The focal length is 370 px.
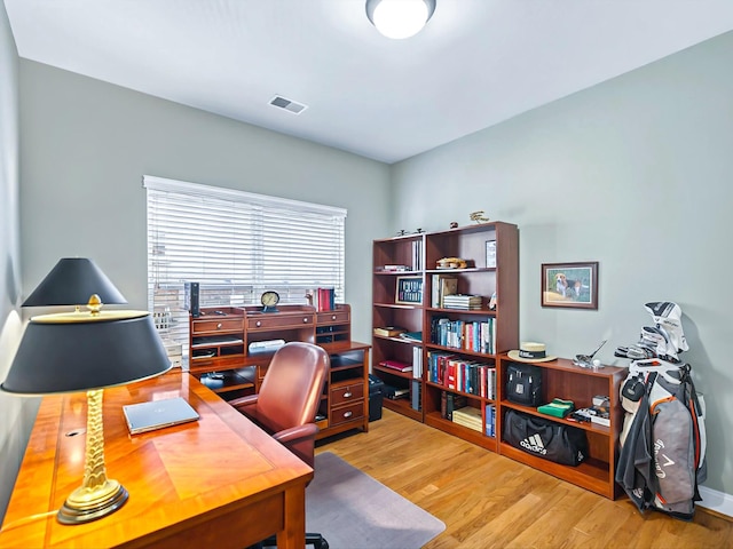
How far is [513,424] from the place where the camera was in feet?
9.41

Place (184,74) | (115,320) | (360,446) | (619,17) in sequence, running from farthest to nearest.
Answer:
(360,446), (184,74), (619,17), (115,320)

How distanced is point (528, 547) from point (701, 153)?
2518mm

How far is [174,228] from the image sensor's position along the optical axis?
300 cm

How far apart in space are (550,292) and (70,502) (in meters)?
3.06

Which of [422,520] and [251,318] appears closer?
[422,520]

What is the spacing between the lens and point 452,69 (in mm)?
2520

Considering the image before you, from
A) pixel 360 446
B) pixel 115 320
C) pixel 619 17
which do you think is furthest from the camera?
pixel 360 446

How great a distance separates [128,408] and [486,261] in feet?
9.29

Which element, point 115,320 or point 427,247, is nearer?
point 115,320

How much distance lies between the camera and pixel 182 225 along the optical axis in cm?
304

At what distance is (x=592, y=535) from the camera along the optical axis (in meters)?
2.01

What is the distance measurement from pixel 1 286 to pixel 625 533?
339 centimetres

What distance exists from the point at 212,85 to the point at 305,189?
126cm

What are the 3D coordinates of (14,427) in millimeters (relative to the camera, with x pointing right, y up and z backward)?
(-1840, -799, -1945)

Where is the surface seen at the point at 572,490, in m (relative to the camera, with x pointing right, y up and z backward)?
(1.35, -1.42, -2.45)

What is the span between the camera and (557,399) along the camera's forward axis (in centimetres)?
288

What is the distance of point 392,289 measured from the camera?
4.32 m

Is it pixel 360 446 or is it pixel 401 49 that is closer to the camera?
pixel 401 49

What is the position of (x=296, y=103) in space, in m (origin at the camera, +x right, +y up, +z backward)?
(-0.57, 1.38, -3.01)

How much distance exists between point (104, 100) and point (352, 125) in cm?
191

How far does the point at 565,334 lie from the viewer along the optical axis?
291cm

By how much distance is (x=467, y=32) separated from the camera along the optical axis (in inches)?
85.0
